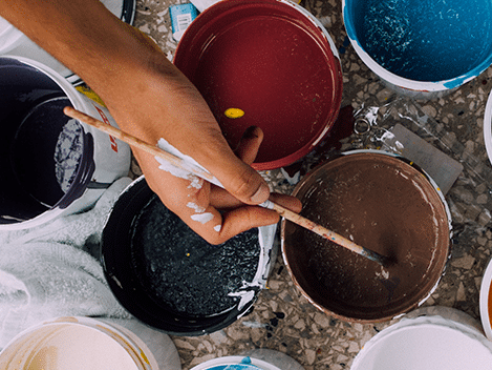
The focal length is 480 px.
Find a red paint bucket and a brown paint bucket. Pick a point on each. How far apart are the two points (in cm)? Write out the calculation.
Red paint bucket: at (265, 73), depth ~ 40.2 cm
Brown paint bucket: at (373, 225), depth ~ 39.8 cm
Gap in the image plane ~ 15.6 cm
Depth gap = 40.2 - 39.8 = 0.4 cm
Total distance = sqrt(gap in the image plane**2 + depth gap**2) = sqrt(15.6**2 + 0.4**2) = 15.6 cm
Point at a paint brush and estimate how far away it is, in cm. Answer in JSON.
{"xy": [212, 179], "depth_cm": 32.4}
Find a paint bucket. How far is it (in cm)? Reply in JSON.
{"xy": [13, 143], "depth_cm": 44.7}
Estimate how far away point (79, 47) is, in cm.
30.1
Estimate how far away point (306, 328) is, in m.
0.442
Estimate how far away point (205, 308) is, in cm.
42.6
